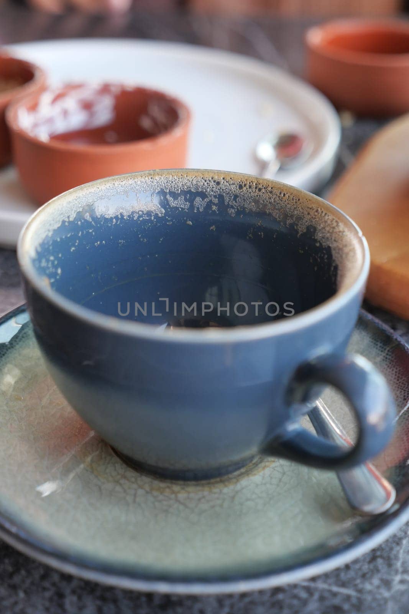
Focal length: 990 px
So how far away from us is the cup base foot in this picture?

Somewhere near 283 mm.

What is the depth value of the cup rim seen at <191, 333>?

Estimated at 246 mm.

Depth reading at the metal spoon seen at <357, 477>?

Depth: 281 mm.

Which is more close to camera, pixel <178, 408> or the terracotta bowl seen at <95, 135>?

Pixel <178, 408> is closer.

